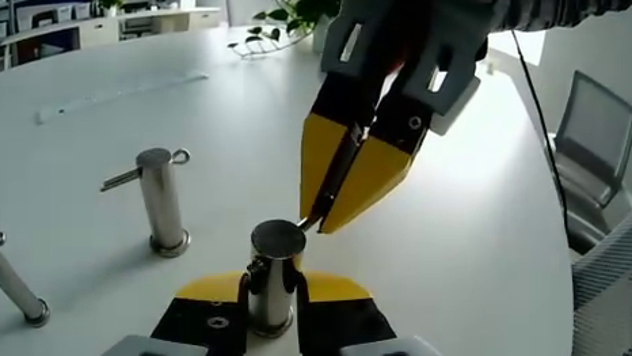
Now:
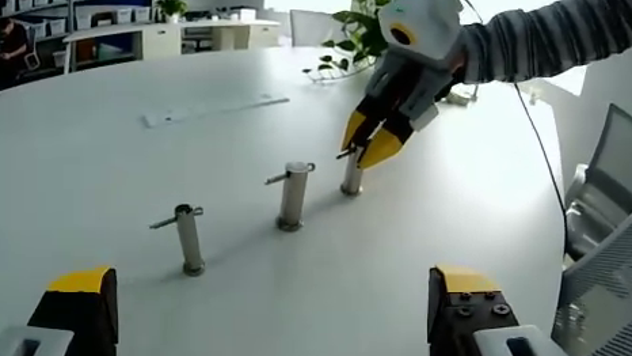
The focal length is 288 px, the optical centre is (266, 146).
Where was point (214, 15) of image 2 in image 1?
[153, 5]
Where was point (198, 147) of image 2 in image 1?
[82, 141]
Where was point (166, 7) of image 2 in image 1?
[103, 0]
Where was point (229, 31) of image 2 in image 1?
[169, 21]
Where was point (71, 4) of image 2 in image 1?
[11, 6]
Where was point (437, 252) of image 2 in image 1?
[405, 270]
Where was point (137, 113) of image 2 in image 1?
[34, 109]
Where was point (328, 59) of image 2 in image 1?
[258, 30]
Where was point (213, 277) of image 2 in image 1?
[57, 327]
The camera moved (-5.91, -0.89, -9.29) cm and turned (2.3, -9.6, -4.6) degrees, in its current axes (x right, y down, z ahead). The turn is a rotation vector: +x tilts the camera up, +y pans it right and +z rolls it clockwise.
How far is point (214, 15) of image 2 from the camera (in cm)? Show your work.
Same point in image 1: (153, 5)
Lens distortion: too large to triangulate
Depth by eye ~ 357.0 cm
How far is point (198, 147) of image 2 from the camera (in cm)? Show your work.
Same point in image 1: (82, 141)
Lens distortion: too large to triangulate
Depth by eye ~ 39.2 cm
